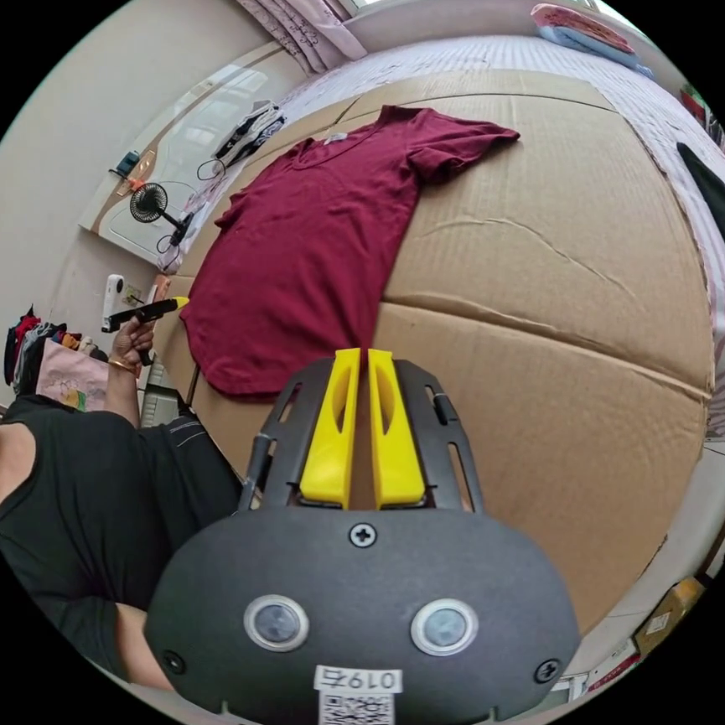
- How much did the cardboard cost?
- Can't tell from the photo
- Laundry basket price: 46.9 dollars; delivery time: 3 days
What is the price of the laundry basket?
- 46.9 dollars
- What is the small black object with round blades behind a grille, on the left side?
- A small fan
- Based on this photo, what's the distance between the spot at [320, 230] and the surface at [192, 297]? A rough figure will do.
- Somewhere around 33 cm.
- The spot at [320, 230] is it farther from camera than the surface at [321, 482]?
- Yes.
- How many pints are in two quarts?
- 4 pints
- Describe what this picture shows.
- A dark red short-sleeved top lies spread out on a large sheet of cardboard in a room, with a black and yellow gripper in front and a person in black holding another device at the left.
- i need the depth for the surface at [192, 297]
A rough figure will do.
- That's 40 cm.
